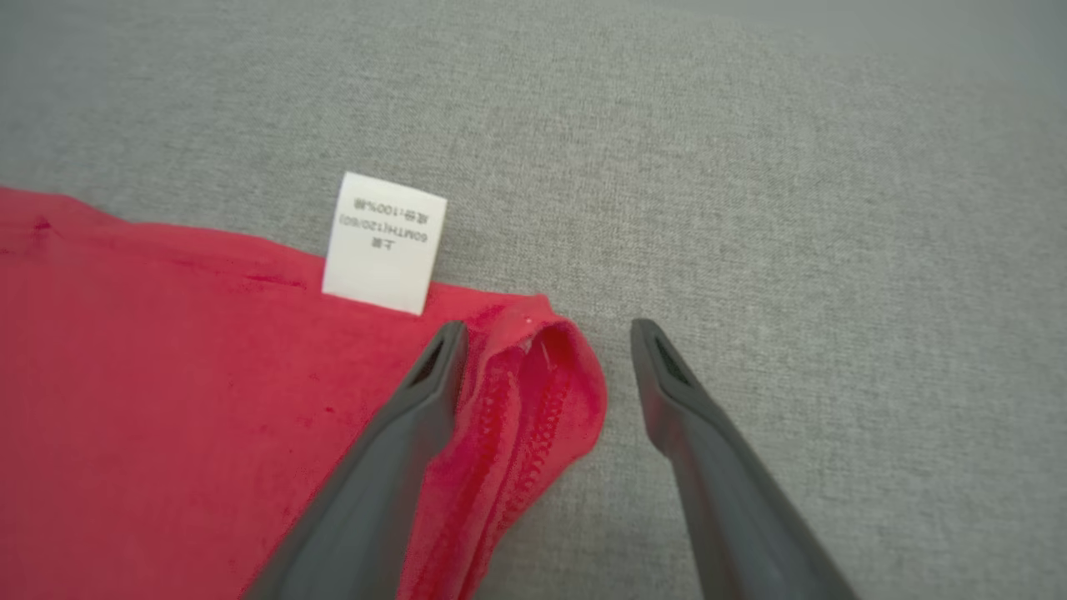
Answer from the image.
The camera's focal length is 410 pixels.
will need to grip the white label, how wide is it The white label measures 2.6 cm across.
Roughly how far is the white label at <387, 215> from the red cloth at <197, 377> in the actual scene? The 3D distance between the white label at <387, 215> and the red cloth at <197, 377> comes to 6.5 cm.
